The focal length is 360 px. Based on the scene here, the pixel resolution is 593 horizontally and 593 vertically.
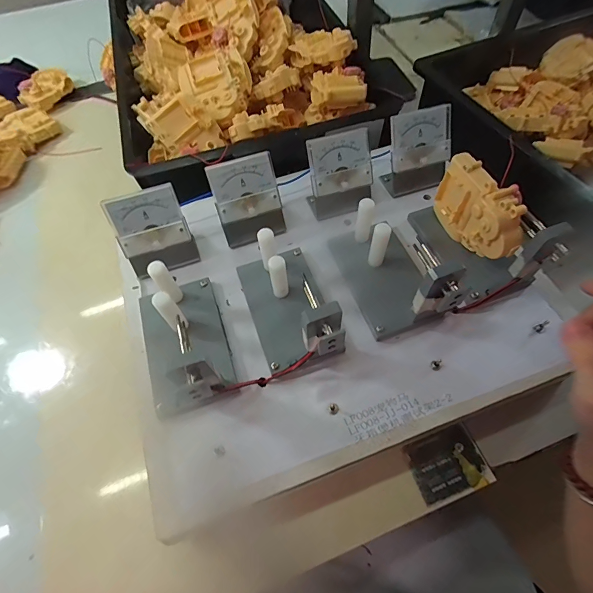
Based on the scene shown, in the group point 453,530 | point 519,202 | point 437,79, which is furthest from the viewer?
point 437,79

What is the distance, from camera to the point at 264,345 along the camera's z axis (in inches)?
12.65

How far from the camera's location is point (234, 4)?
0.51m

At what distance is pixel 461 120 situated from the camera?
0.45m

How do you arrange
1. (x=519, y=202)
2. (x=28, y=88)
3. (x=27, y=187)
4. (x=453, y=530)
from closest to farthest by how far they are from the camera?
(x=519, y=202)
(x=453, y=530)
(x=27, y=187)
(x=28, y=88)

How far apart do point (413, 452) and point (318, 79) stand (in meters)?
0.46

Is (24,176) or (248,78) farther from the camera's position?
(24,176)

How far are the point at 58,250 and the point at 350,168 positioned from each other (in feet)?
1.31

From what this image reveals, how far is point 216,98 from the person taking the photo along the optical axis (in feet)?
1.50

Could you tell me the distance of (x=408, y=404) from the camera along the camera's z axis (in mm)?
295

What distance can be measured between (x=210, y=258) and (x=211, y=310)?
0.07 meters

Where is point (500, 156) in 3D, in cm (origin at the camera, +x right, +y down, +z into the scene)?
(25.2, -17.2, 43.8)

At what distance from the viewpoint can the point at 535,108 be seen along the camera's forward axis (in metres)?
0.47

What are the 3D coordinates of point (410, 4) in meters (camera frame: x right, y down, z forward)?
(0.295, -0.754, 0.921)

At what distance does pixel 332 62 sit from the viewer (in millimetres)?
499

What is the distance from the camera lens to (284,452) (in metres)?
0.29

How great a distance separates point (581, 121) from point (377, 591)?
605 millimetres

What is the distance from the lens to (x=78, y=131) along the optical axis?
0.61 metres

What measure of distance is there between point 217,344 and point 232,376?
0.03 meters

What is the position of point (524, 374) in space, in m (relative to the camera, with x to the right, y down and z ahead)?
(0.194, 0.066, 0.302)

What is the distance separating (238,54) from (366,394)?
1.583 feet

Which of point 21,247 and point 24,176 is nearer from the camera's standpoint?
point 21,247

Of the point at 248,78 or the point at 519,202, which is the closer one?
the point at 519,202
